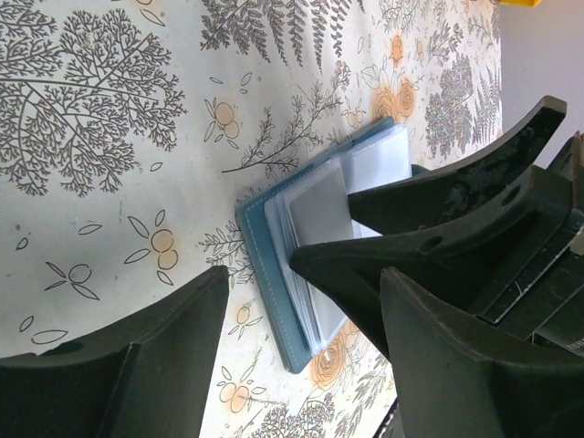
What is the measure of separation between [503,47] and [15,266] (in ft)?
2.10

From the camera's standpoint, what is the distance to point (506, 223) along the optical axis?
11.5 cm

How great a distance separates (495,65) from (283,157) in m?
0.45

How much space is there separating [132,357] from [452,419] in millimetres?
62

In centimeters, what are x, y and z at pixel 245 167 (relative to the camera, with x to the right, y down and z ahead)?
(-2.1, -2.4, 18.4)

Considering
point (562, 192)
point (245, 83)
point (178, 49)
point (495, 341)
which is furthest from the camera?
point (245, 83)

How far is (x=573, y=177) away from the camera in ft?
0.38

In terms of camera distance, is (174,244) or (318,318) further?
(318,318)

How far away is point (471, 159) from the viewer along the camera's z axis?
0.19m

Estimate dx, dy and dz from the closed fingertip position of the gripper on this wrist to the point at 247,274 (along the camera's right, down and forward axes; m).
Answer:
(-0.026, 0.006, 0.041)

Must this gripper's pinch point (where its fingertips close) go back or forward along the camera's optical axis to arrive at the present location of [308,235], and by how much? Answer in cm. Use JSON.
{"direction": "forward", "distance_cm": 6.2}

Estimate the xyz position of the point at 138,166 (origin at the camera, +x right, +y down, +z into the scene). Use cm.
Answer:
(-5.5, -1.9, 14.4)

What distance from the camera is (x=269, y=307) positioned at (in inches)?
7.91

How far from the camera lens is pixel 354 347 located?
27.5 centimetres

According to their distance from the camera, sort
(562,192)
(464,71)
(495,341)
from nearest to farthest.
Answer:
(495,341) → (562,192) → (464,71)

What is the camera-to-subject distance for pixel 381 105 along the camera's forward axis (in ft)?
0.92

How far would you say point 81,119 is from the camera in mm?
129

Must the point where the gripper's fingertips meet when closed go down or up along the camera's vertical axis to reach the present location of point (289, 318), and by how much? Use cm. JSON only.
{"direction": "down", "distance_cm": 3.3}

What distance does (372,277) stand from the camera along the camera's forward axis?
16.9cm

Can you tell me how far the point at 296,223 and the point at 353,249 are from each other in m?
0.04

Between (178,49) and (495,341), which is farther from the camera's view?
(178,49)

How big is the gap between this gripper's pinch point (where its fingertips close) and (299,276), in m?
0.06

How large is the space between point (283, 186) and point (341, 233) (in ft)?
0.17

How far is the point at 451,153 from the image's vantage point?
40.3 cm

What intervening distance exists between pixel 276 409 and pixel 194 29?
19.0 cm

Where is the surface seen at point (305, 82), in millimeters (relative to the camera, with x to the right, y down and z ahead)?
(7, -74, 214)
